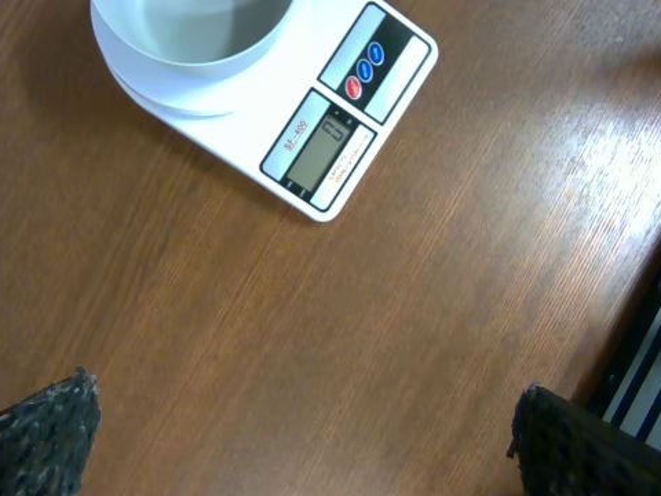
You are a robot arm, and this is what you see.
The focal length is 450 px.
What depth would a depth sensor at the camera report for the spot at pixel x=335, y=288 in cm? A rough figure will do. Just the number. 32
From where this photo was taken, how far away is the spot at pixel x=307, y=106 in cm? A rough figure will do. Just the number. 30
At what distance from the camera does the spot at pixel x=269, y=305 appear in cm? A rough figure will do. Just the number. 32
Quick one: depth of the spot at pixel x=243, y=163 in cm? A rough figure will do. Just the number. 30
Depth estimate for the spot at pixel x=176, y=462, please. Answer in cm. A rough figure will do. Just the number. 31
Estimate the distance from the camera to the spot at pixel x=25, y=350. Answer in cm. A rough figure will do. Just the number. 31
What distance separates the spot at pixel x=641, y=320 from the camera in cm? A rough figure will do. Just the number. 33
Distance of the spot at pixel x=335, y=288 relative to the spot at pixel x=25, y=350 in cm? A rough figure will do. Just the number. 22
